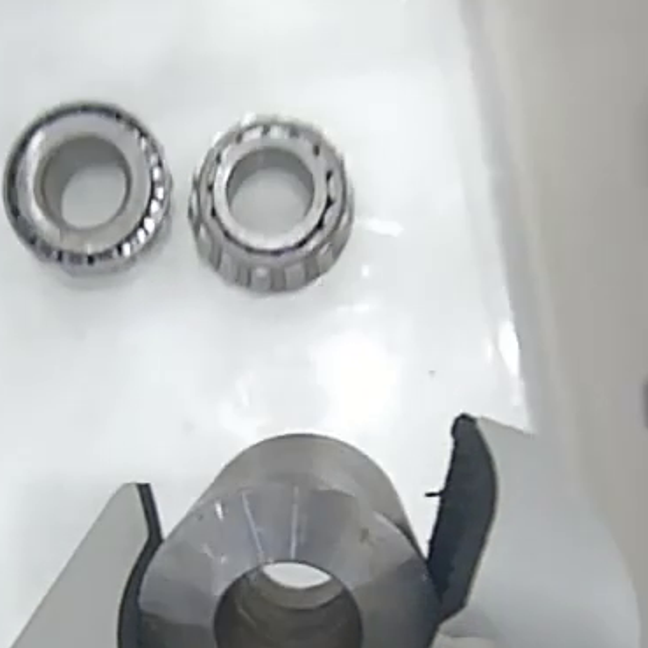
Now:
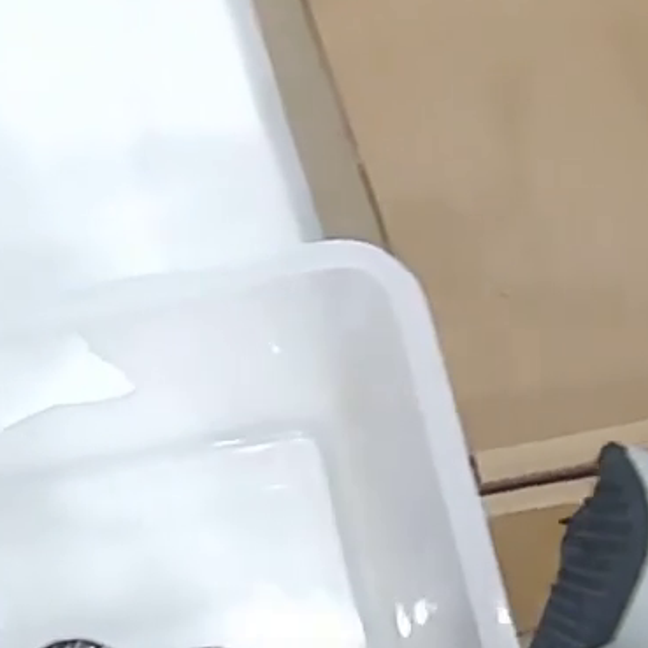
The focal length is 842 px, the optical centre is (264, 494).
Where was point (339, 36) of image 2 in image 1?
out of view
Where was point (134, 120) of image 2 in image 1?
out of view
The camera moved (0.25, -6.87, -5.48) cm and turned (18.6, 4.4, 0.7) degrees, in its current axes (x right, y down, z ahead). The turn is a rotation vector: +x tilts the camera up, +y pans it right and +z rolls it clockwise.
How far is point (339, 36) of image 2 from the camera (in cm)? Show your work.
Same point in image 1: out of view, so can't triangulate
Estimated depth ≈ 33.2 cm
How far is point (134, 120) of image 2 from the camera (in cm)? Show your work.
Same point in image 1: out of view, so can't triangulate
Estimated depth ≈ 32.5 cm
